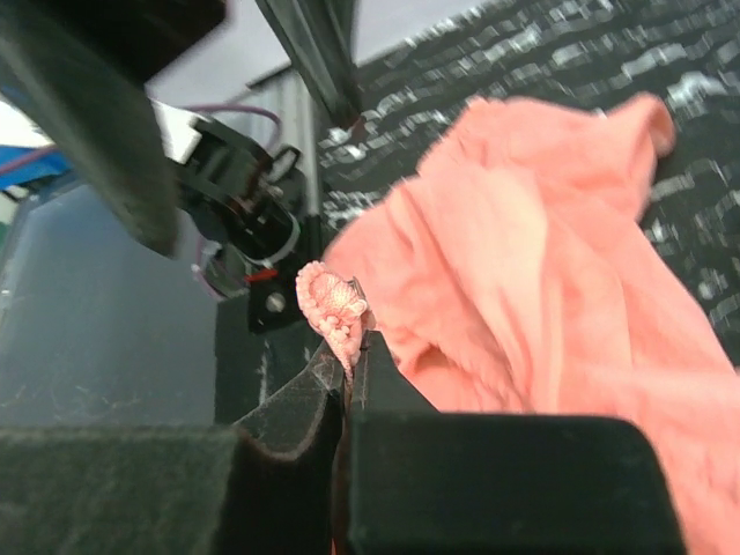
Tell me the distance from the viewpoint to the point at (435, 224).
1: 24 inches 2: 14 inches
Answer: 2
Give me the depth of the point at (533, 86).
1: 43 inches 2: 20 inches 3: 93 inches
Answer: 2
If you stretched a string from the point at (533, 86) straight to the point at (317, 186), how long would it be?
1: 10 inches 2: 19 inches 3: 38 inches
Answer: 1
Tell me which of the point at (317, 186) and the point at (279, 117) sits nearer to the lens.
1: the point at (279, 117) 2: the point at (317, 186)
Answer: 2
Need the farther of the point at (472, 528) and the point at (704, 428) from the camera.
1: the point at (704, 428) 2: the point at (472, 528)
Answer: 1
distance from camera to the point at (9, 139)?
1: 27 inches 2: 19 inches 3: 10 inches 4: 13 inches
Answer: 1
